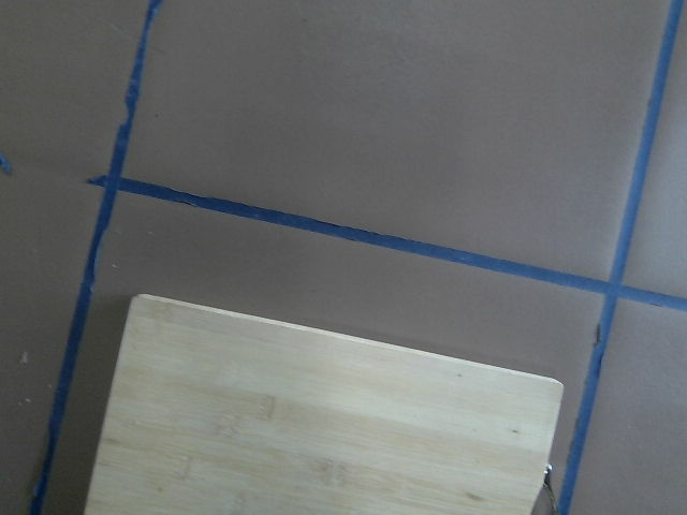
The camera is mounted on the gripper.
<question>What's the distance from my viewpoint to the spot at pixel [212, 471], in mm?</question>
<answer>373 mm.</answer>
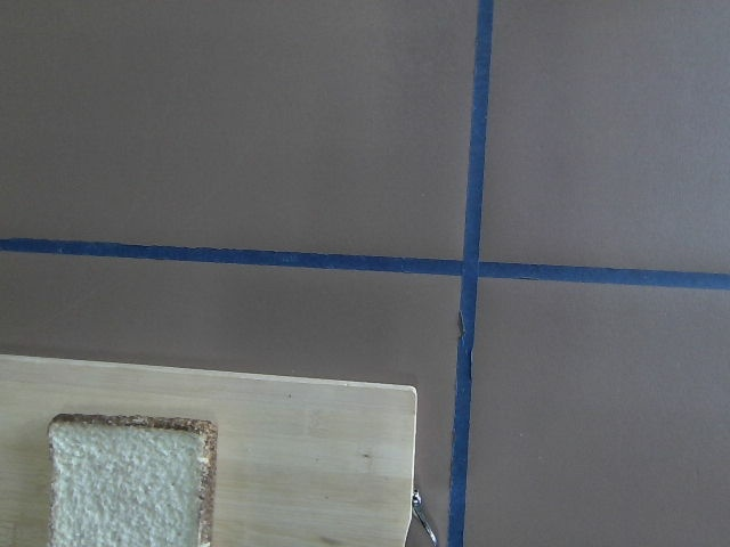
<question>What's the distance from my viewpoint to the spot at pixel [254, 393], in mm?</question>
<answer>345 mm.</answer>
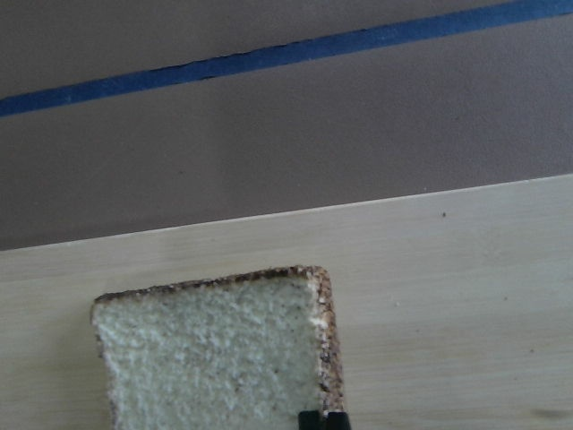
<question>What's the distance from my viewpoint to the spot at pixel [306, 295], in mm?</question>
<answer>145 mm.</answer>
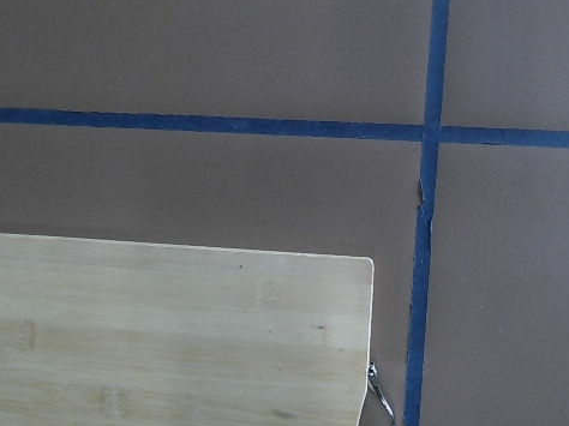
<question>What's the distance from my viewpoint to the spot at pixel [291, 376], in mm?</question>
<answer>338 mm.</answer>
